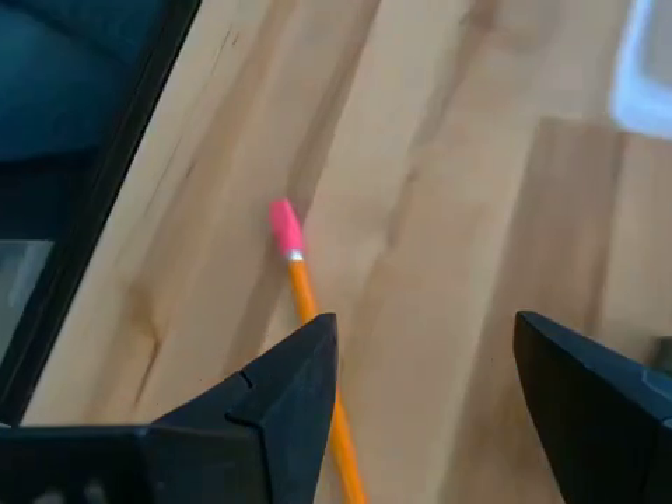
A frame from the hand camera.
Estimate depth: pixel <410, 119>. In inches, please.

Depth: 8 inches.

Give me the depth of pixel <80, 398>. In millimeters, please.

Roughly 221 millimeters from the viewpoint.

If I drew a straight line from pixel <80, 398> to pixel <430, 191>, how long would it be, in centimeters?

About 19 centimeters, straight-line.

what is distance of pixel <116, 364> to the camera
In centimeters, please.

About 22 centimeters.

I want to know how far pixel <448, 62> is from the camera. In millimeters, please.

Approximately 215 millimeters.

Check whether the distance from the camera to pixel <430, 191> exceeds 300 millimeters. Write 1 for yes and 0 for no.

0

